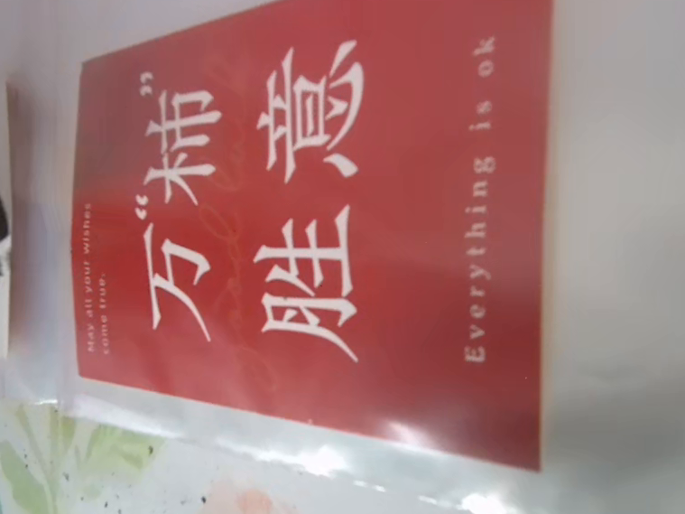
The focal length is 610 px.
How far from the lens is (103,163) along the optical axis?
0.190 meters

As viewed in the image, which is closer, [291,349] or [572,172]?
[572,172]

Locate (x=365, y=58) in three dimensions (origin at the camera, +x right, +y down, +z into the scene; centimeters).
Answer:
(0.5, -4.1, 13.6)

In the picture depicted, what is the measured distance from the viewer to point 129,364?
183 millimetres

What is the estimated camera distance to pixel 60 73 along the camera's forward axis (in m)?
0.219

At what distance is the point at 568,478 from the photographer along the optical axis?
0.119 m

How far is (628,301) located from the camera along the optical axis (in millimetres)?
113

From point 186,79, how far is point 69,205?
74 millimetres

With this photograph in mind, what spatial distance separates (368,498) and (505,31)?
0.102 metres

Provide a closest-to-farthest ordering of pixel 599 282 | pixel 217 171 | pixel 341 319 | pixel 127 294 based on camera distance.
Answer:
pixel 599 282
pixel 341 319
pixel 217 171
pixel 127 294

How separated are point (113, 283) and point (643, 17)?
0.154m

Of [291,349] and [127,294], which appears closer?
[291,349]

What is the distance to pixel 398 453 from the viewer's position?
0.457ft

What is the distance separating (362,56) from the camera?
13.7 centimetres

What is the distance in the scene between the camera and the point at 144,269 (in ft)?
0.586

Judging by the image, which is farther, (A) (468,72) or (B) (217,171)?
(B) (217,171)

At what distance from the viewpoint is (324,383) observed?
14.4 centimetres

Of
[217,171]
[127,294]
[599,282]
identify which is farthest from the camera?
[127,294]

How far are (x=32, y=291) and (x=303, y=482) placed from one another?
0.438 ft

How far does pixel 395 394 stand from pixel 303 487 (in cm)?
4.2

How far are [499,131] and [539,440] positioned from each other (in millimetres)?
57

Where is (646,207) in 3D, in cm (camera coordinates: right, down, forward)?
(5.4, -0.8, 11.1)

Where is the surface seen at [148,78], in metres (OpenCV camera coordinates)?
(-0.058, -0.049, 0.178)
